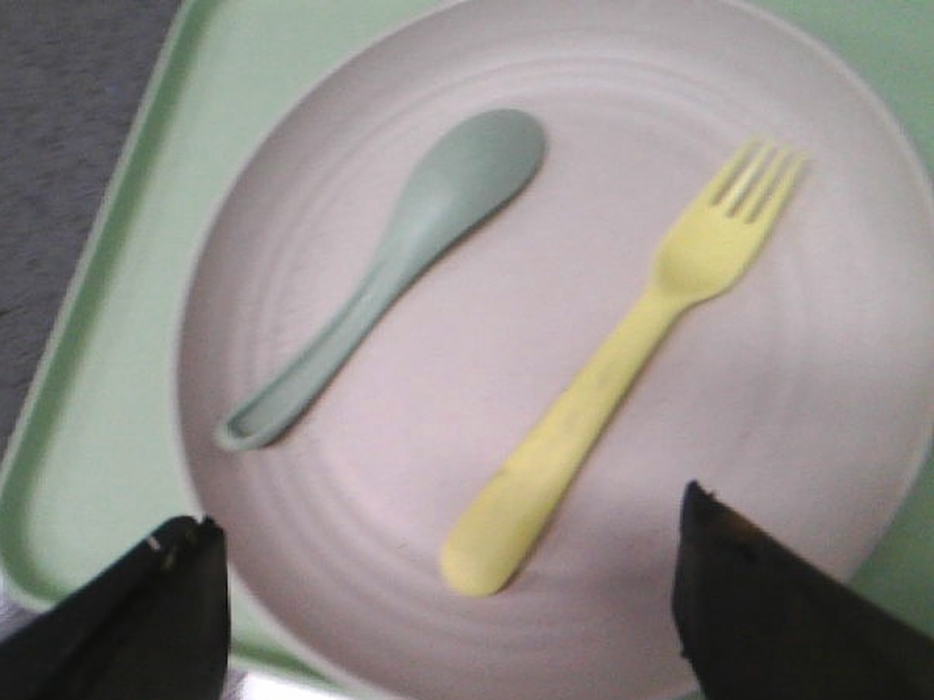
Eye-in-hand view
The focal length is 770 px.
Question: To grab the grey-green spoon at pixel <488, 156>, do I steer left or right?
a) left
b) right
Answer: b) right

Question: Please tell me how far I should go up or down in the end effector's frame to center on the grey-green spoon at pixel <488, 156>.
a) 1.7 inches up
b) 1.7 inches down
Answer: a) 1.7 inches up

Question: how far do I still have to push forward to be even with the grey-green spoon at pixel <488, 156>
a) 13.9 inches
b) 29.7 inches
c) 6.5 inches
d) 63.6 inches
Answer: c) 6.5 inches

